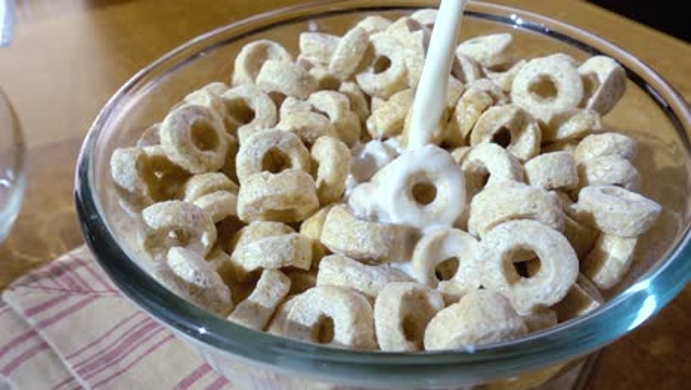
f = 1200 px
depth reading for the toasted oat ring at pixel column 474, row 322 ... 18 cm.
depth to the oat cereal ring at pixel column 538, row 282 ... 19 cm.
